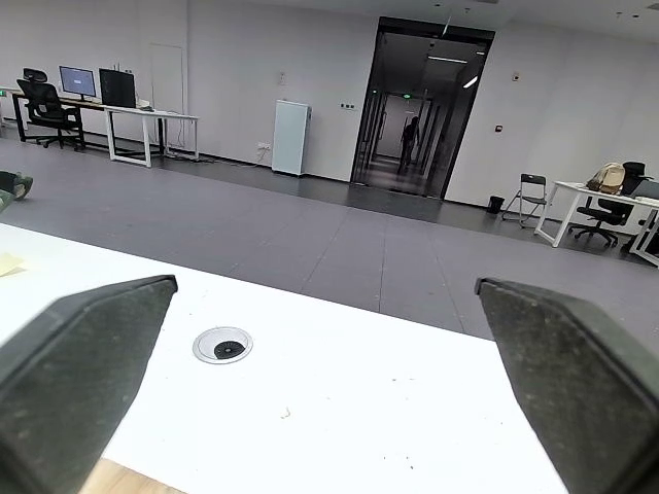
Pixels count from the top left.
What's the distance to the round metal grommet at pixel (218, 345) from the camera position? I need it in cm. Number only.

32.1

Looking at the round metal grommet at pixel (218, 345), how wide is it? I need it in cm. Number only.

5.6

